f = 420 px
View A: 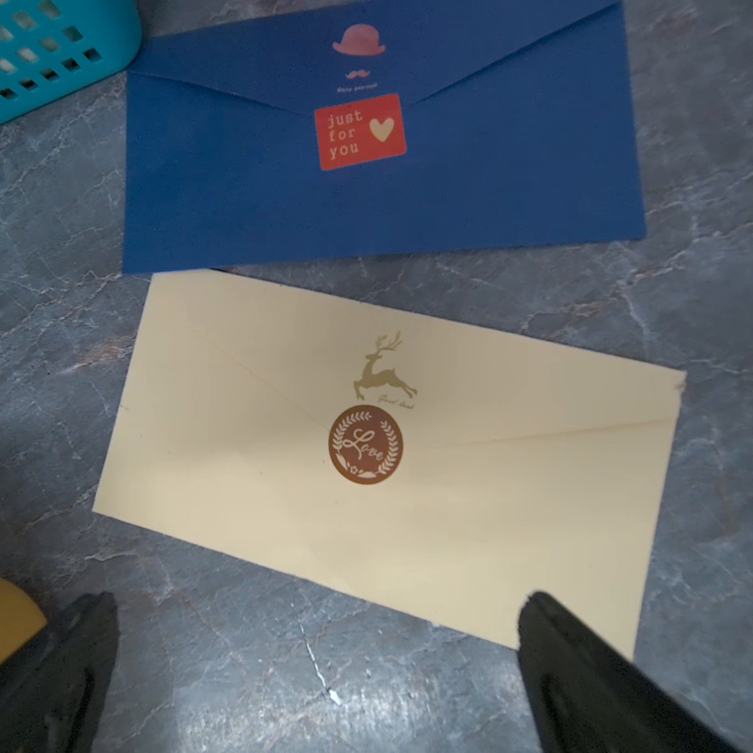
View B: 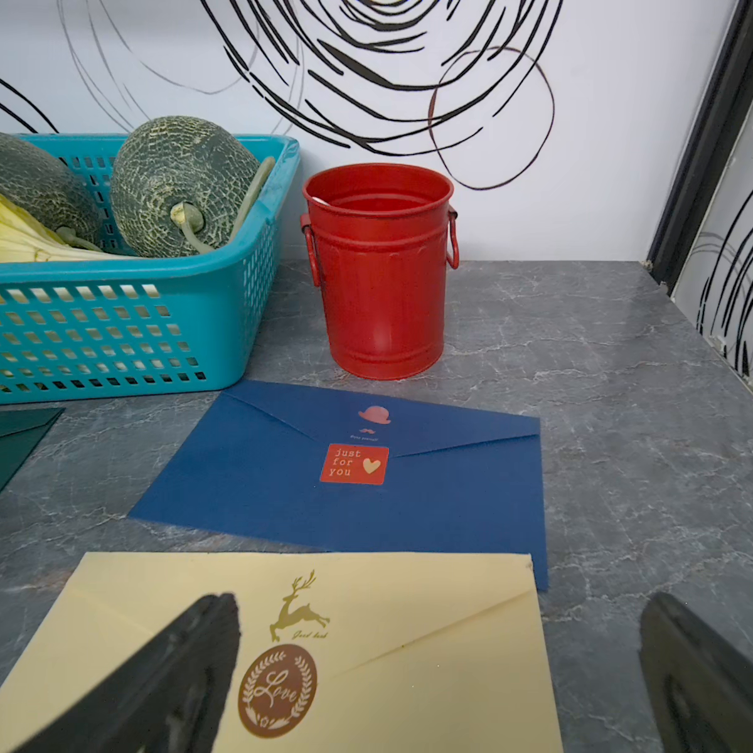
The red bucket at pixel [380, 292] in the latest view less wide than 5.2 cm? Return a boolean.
false
